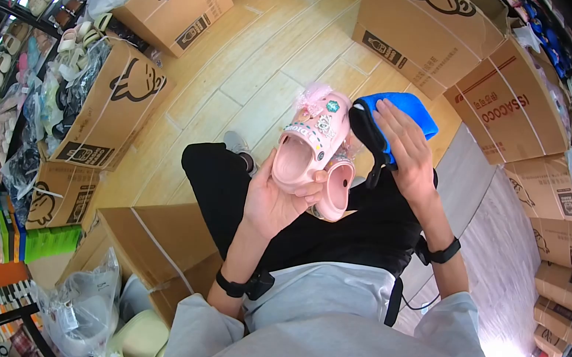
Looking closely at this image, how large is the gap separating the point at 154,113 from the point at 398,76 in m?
1.513

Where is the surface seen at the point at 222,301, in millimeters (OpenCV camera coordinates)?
(-117, 229, 368)

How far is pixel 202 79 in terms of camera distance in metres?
1.226

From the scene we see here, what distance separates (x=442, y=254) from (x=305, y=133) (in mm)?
311

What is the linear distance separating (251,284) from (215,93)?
1147 mm

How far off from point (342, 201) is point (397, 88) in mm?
1088

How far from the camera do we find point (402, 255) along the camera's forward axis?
48.0cm

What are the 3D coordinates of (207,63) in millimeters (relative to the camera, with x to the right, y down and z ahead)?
(-471, -725, 1227)

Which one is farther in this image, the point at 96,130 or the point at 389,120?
the point at 96,130

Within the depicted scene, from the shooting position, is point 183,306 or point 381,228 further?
point 381,228

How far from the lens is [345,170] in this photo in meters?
0.406

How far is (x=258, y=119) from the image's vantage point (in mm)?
1140

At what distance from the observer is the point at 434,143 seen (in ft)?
3.713

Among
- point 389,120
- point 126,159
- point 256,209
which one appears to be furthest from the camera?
point 126,159

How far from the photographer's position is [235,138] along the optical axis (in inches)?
43.50

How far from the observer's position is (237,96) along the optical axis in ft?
3.950

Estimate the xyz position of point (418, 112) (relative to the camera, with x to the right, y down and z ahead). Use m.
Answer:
(0.214, -0.110, 0.310)

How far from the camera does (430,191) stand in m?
0.309

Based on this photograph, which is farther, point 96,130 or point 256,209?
point 96,130

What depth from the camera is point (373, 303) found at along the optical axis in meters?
0.427

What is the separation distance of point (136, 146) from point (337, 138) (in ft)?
4.599

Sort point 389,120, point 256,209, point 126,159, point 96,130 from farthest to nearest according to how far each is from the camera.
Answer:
point 126,159 > point 96,130 > point 256,209 > point 389,120

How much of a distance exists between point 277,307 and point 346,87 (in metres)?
1.109
